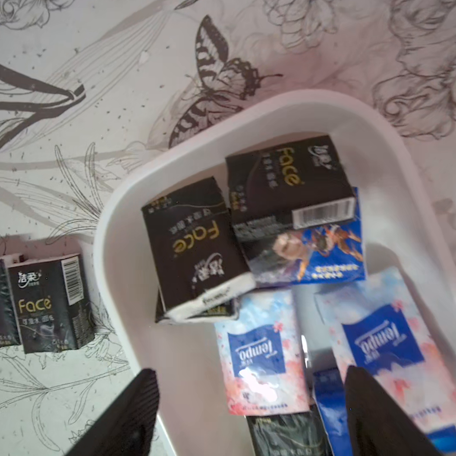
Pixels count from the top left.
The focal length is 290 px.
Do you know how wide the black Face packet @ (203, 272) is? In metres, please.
~0.045 m

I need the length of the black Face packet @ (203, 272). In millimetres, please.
~65 mm

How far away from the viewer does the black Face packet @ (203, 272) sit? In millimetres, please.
~144 mm

